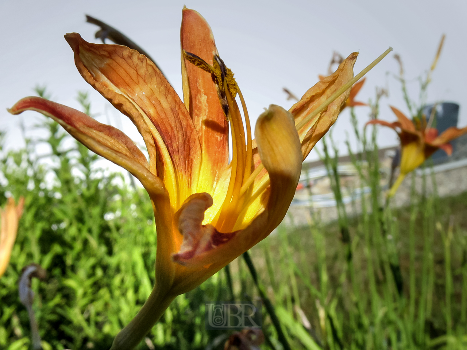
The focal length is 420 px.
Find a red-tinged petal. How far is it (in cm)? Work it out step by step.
Location: (204, 98)
Endpoints: (191, 10), (211, 193)
Size in the image = √((211 - 191)² + (193 - 10)²) = 184 px
Actual size ≈ 7.0 cm
Depth = focal length · actual size / size in the image = 420 · 7.0 / 184 = 16.0 cm
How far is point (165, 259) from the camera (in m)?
0.126
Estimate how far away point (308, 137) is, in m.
0.142
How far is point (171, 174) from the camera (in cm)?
14.5
